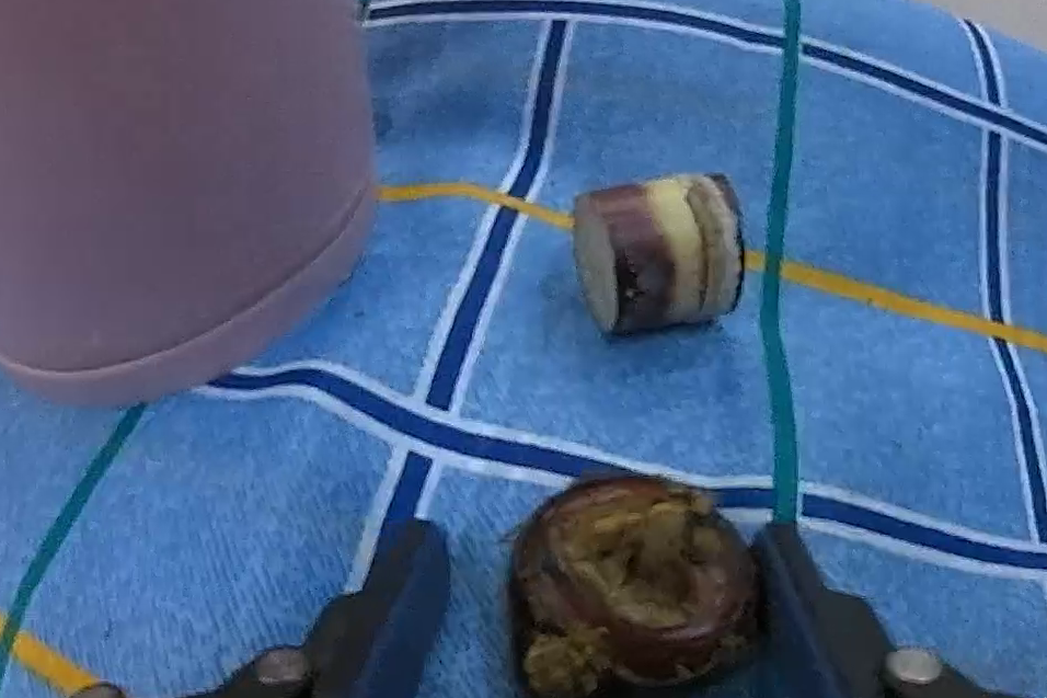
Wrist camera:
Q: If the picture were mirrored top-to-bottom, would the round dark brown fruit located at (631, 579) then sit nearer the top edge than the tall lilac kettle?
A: yes
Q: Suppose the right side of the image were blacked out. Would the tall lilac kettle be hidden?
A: no
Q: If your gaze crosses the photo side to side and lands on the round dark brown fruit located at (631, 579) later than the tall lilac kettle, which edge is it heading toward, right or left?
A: right
